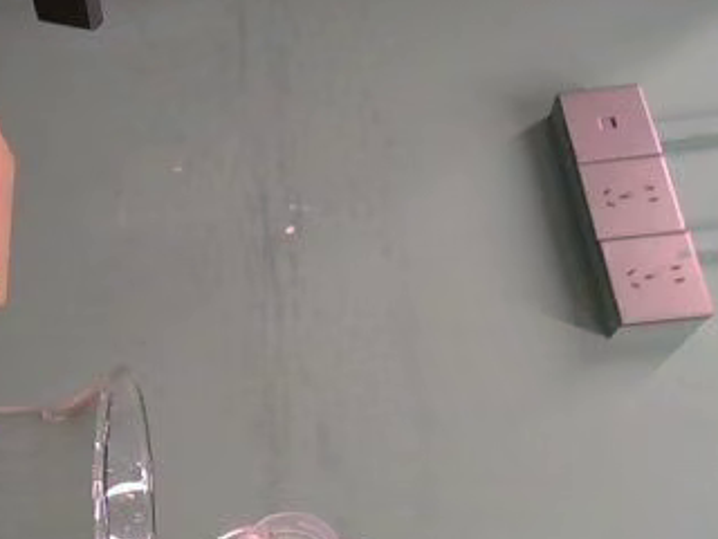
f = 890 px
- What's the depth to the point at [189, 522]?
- 74.5 centimetres
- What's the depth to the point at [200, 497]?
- 75.4 centimetres
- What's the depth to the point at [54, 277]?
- 82.4 centimetres
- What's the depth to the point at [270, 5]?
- 97.0 centimetres
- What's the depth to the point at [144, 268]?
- 83.4 centimetres
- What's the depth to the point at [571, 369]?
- 82.3 centimetres
